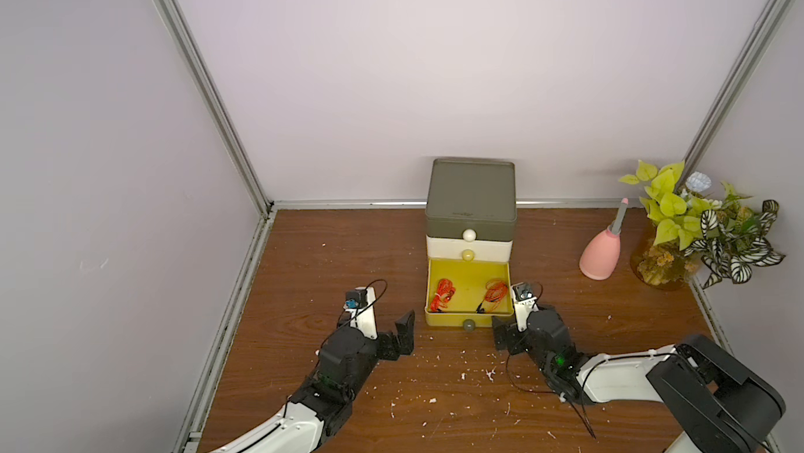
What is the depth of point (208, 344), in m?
1.01
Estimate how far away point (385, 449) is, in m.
0.82
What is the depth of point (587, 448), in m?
0.82
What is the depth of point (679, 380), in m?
0.49
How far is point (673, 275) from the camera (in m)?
1.01
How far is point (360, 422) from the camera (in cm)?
86.2
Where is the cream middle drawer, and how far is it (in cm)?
(436, 247), 99.0 cm
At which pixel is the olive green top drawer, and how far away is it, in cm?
(469, 227), 93.6 cm
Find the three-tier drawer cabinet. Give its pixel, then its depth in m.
(471, 203), 0.946 m
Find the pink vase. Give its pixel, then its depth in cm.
(600, 257), 102.4 cm
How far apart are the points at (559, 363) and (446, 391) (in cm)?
27.2
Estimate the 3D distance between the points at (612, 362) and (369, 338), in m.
0.40
